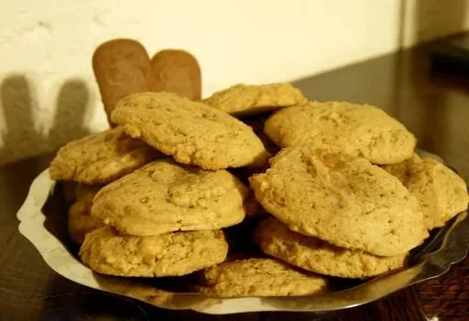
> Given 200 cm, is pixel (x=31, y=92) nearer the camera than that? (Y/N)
Y.
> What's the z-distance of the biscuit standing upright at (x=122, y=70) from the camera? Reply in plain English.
It's 56.4 cm away.
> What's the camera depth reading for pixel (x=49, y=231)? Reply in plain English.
Its depth is about 45.8 cm.
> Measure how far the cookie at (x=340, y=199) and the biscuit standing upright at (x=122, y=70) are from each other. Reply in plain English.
Around 18.7 cm.
